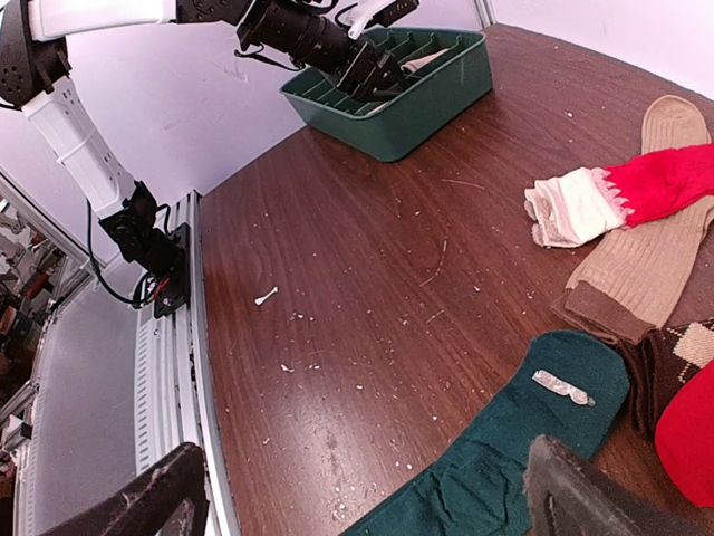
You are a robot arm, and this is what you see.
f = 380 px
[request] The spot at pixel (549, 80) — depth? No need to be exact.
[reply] 0.45 meters.
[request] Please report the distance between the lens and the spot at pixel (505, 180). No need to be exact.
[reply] 0.38 meters.
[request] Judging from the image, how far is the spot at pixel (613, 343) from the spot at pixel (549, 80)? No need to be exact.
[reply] 0.40 meters.
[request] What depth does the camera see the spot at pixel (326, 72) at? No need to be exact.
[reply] 0.38 meters.
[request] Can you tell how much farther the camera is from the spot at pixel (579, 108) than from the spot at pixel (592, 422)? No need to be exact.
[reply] 0.19 meters.
